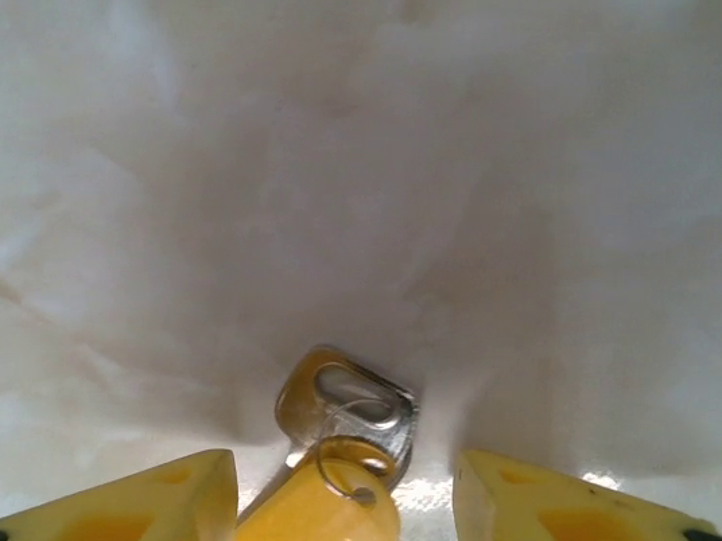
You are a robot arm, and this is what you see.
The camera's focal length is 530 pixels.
Tell me how far into the scene the small orange-yellow-headed metal key at 322,518 sits, measured from the camera.
Answer:
~9.5 centimeters
Compute the norm of the vector from the pale marbled table at 315,148 to the point at 255,521.
Answer:
~7.0 centimeters
Let me check the distance from the point at 396,115 to the small orange-yellow-headed metal key at 322,518.
Answer:
~7.2 centimeters
How far away does the pale marbled table at 315,148 sit from the point where this was shot?
Answer:
~8.6 centimeters
Is the point at 186,285 out past 23 centimeters from the camera?
Answer:
No
Let me know the depth of the point at 271,502.
Answer:
~9.7 centimeters
